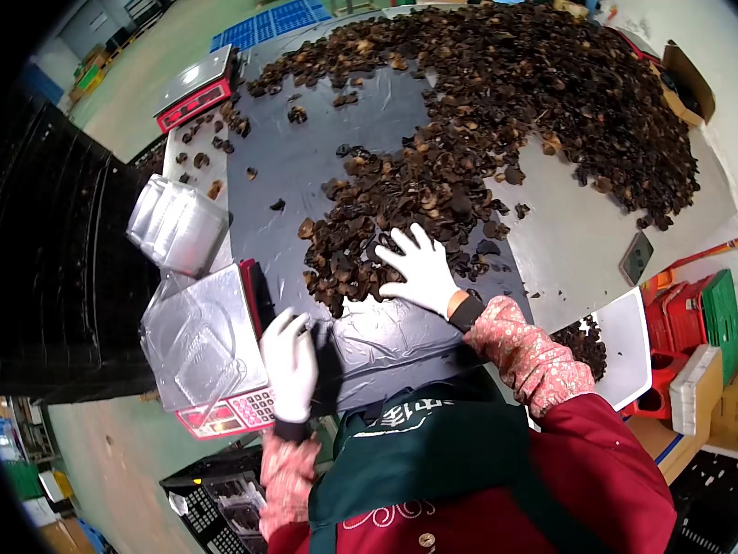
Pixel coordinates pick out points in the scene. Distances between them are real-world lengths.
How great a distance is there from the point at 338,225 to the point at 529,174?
0.456 m

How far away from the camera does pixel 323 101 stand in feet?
2.094

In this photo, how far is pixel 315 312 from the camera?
21.17 inches

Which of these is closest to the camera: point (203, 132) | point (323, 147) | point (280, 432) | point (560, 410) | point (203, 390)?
point (560, 410)

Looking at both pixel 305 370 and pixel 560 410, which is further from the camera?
pixel 305 370

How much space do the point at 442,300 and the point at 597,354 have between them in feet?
3.004

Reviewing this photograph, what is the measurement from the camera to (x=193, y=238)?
49.7cm

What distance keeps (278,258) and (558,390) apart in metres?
0.548

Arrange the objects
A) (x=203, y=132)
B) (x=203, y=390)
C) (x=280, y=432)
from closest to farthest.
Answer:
(x=280, y=432), (x=203, y=390), (x=203, y=132)

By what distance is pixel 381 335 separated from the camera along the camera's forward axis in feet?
1.685

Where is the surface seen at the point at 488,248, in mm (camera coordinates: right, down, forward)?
(230, -56, 510)

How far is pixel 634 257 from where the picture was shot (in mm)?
1279

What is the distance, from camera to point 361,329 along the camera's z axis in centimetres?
51.9

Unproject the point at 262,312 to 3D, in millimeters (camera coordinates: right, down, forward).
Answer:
(-201, 64, 501)

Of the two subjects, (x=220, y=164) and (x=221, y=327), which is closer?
(x=221, y=327)

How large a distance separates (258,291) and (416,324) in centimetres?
31.0

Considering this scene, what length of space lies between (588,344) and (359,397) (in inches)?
36.60

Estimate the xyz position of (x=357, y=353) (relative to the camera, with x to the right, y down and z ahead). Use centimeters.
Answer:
(-2.3, 14.2, 51.7)

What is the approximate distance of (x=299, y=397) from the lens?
1.177 feet

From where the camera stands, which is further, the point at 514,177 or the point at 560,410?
the point at 514,177

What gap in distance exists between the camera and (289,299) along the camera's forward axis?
21.66 inches

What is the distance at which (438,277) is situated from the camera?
18.15 inches

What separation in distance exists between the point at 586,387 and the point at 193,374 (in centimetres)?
63.5
